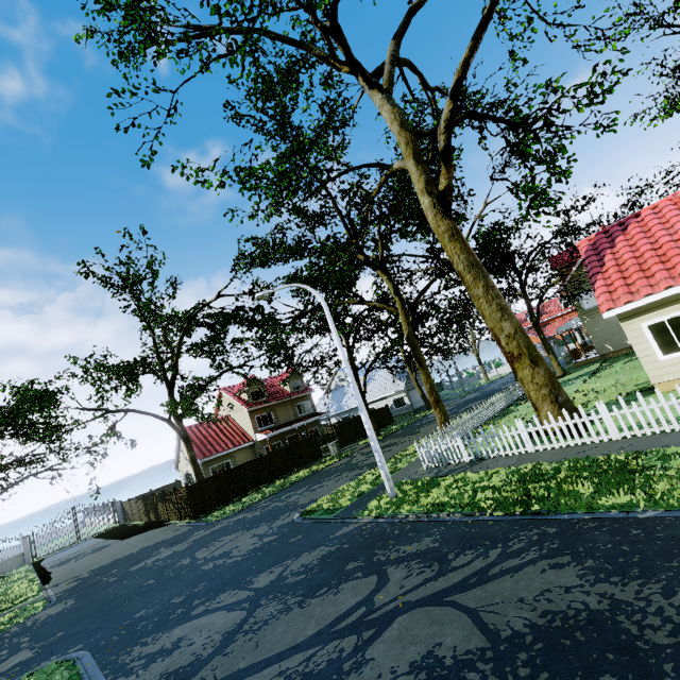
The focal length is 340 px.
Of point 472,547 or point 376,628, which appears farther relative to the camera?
point 472,547

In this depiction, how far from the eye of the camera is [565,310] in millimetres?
60312

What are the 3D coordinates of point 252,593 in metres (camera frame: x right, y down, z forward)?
(-2.15, 6.22, 8.34)

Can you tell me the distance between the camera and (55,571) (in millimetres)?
21984

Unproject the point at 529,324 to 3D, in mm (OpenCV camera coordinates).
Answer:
(35979, -2923, 64500)

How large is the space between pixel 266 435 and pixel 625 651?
29.4 metres

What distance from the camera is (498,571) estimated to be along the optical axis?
5801mm

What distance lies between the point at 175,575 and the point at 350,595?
862 cm

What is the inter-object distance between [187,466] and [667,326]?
3426 centimetres

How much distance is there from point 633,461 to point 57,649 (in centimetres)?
1543

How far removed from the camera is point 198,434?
31.5 m

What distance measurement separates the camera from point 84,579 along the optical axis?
16.5 metres

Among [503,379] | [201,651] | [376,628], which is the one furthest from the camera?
[503,379]

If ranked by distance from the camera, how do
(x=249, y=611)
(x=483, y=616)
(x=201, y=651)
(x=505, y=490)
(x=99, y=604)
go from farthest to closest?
(x=99, y=604) → (x=505, y=490) → (x=249, y=611) → (x=201, y=651) → (x=483, y=616)

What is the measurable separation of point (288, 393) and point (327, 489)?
2003cm

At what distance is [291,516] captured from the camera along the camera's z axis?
1421cm

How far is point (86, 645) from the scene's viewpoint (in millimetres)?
8797

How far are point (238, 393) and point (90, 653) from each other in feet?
86.3

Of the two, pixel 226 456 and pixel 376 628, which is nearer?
pixel 376 628

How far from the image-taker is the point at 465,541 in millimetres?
7180

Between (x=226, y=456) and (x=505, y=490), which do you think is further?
(x=226, y=456)

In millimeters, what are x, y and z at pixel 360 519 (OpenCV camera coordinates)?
(667, 5763, 10945)

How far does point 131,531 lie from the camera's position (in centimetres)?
2752
